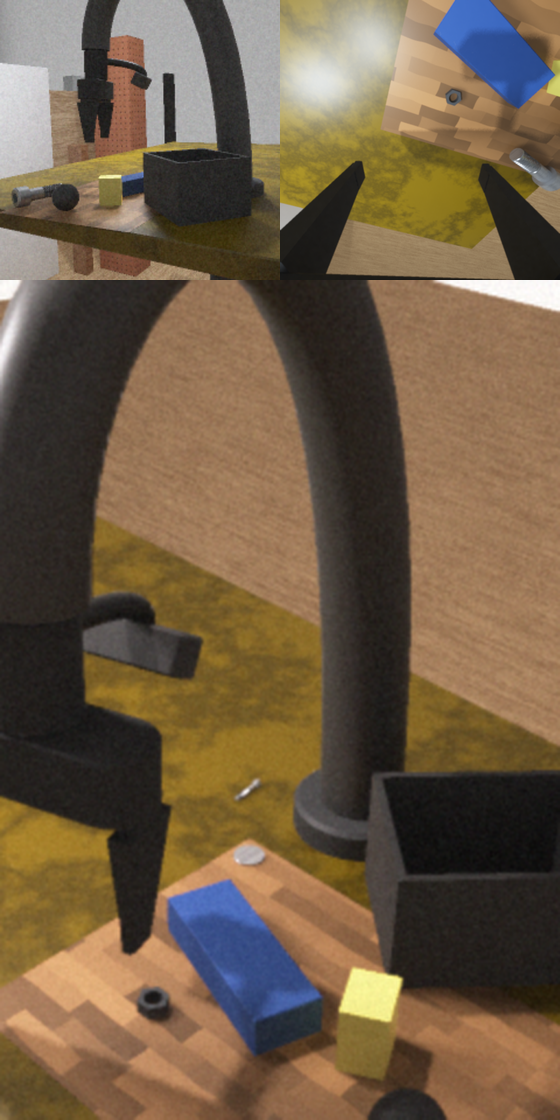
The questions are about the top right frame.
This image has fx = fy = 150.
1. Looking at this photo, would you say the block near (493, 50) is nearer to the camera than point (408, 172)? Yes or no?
Yes.
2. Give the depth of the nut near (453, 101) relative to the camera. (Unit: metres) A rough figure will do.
About 0.18 metres.
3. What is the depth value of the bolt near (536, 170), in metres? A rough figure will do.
About 0.20 metres.
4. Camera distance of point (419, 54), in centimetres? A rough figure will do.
About 16 centimetres.
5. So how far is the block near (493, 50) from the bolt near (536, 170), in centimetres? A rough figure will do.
About 16 centimetres.
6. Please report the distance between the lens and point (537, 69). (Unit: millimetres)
About 143 millimetres.
